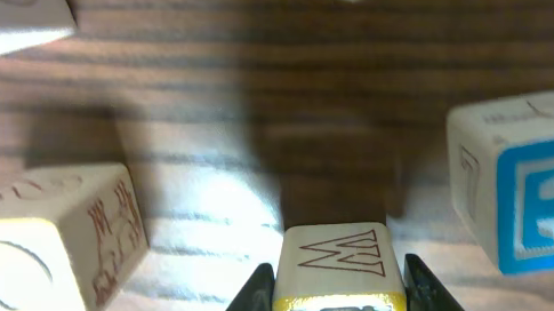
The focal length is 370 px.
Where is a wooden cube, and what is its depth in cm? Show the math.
Pixel: (339, 300)
Edges: (274, 293), (404, 293)
Apparent span = 404 - 274 = 130 px
Actual span: about 2.9 cm
Distance = focal length * actual span / apparent span = 370 * 2.9 / 130 = 8.3 cm
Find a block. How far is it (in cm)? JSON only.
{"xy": [551, 153], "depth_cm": 7.0}
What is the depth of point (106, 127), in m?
0.097
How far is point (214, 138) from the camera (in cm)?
9.9
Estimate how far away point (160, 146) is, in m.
0.100
